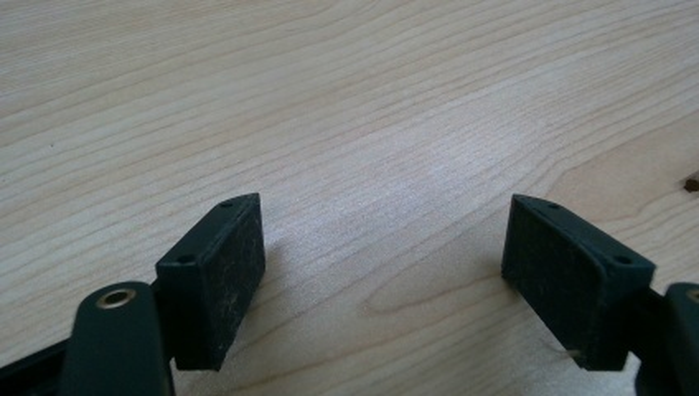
The camera is separated from the surface at x=328, y=273 by 4.3 inches.
The camera is separated from the surface at x=290, y=134 by 5.2 inches.
The camera is separated from the surface at x=183, y=266 by 2.5 inches.
The camera is separated from the surface at x=604, y=258 by 2.5 inches.
The camera is separated from the surface at x=600, y=377 by 3.7 inches.
The camera is separated from the surface at x=55, y=246 by 4.5 inches.
From the lens, the surface at x=381, y=240 is about 4.5 inches away.
